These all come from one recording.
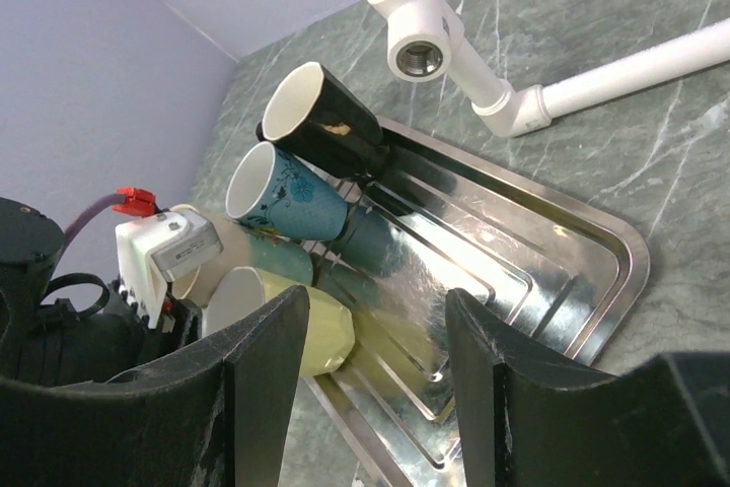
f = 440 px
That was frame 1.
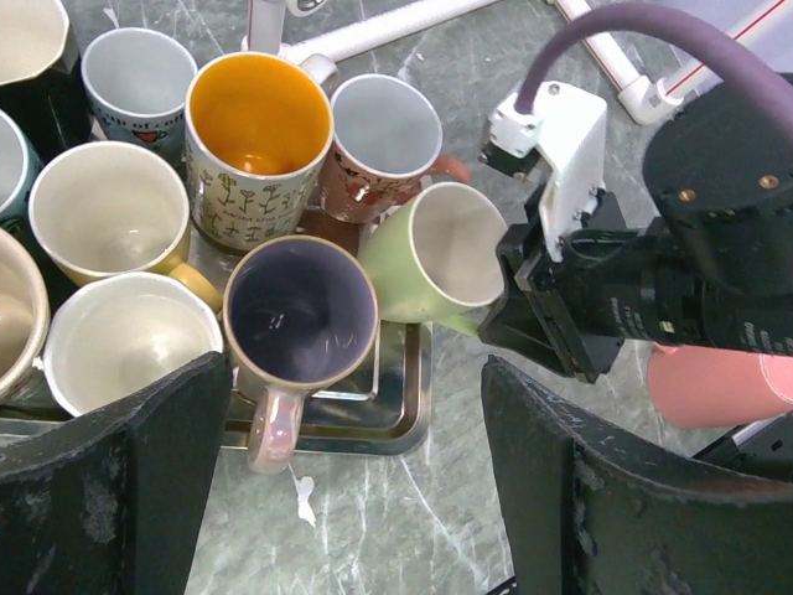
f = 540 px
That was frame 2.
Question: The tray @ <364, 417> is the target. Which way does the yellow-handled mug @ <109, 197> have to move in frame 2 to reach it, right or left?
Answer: right

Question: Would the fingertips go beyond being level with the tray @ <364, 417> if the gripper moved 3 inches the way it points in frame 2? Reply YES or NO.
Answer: NO

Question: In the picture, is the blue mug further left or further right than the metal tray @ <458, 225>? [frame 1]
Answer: left

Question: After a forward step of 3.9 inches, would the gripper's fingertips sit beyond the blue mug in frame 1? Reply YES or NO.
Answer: NO

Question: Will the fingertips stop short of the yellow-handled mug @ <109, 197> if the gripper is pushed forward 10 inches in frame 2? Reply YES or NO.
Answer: NO

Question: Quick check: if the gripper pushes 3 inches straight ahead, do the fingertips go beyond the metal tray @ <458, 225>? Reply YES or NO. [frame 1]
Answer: NO

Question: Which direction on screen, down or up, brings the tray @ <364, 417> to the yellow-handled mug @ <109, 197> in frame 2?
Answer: up

